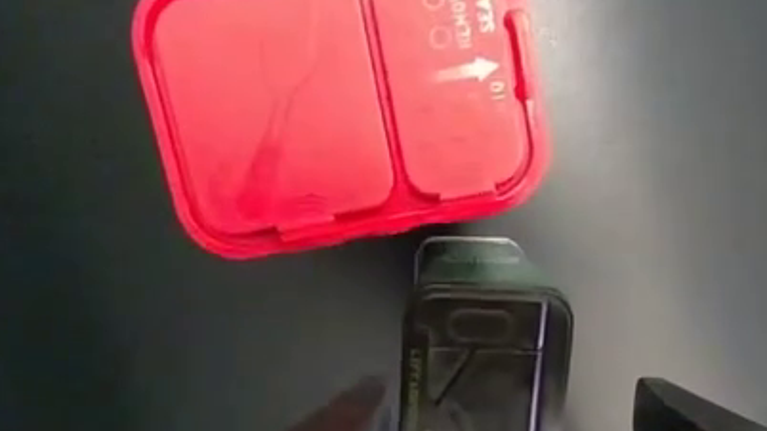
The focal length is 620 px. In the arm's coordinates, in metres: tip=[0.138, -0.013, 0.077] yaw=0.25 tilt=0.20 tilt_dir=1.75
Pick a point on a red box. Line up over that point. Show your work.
Red box: pixel (338, 71)
Spot straight below the gripper: (515, 396)
Offset right in the image ≈ -0.030 m
Offset up in the image ≈ 0.055 m
Image right, in the arm's axes = (cos(yaw), sin(yaw)) = (cos(0.25), sin(0.25)) = (0.969, 0.247)
Image up, in the arm's axes = (-sin(yaw), cos(yaw)) = (-0.247, 0.969)
Move = offset right × image right + offset up × image up = -0.030 × (0.969, 0.247) + 0.055 × (-0.247, 0.969) = (-0.043, 0.046) m
Target = tip + move = (0.138, -0.013) + (-0.043, 0.046) = (0.095, 0.033) m
Length of the move = √((-0.043)² + 0.046²) = 0.063 m
Lined up before moving (within 0.02 m)? 0.063 ≥ 0.02, so no
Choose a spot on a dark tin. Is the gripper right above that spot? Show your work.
Dark tin: pixel (491, 317)
Spot straight below the gripper: (515, 396)
Offset right in the image ≈ -0.005 m
Offset up in the image ≈ 0.015 m
Image right, in the arm's axes = (cos(yaw), sin(yaw)) = (cos(0.25), sin(0.25)) = (0.969, 0.247)
Image up, in the arm's axes = (-sin(yaw), cos(yaw)) = (-0.247, 0.969)
Move = offset right × image right + offset up × image up = -0.005 × (0.969, 0.247) + 0.015 × (-0.247, 0.969) = (-0.009, 0.013) m
Target = tip + move = (0.138, -0.013) + (-0.009, 0.013) = (0.129, 0.000) m
Length of the move = √((-0.009)² + 0.013²) = 0.016 m
Lined up (within 0.02 m)? 0.016 < 0.02, so yes
